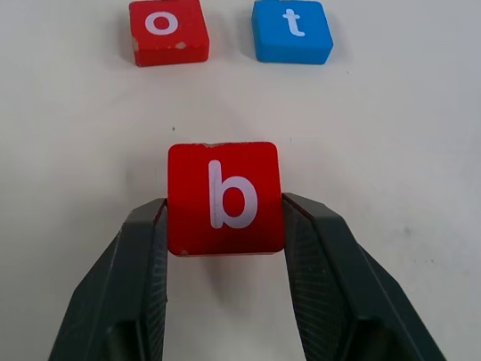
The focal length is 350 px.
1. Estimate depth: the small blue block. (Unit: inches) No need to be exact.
6 inches
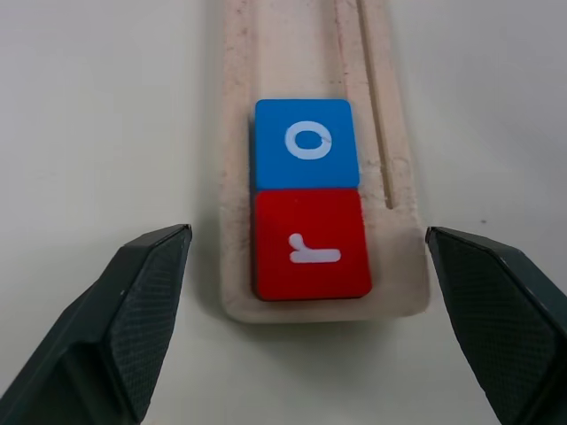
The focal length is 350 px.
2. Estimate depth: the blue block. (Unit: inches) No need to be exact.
4 inches
